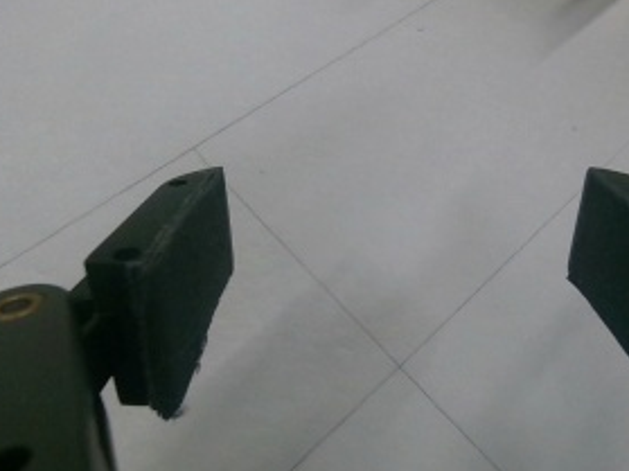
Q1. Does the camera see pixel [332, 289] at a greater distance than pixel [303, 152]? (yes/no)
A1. No

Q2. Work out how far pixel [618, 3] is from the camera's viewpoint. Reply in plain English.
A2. Around 0.184 m.

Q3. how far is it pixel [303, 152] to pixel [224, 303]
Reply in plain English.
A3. Around 0.054 m.

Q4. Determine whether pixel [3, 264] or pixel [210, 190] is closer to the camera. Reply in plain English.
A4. Pixel [210, 190] sits closer.

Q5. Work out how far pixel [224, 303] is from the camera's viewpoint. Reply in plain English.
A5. The camera is 0.135 m from pixel [224, 303].

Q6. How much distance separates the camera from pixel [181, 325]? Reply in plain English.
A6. The camera is 0.087 m from pixel [181, 325].

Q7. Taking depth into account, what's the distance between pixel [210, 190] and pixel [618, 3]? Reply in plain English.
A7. About 0.185 m.

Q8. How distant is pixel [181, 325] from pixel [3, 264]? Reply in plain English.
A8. Estimated: 0.084 m.

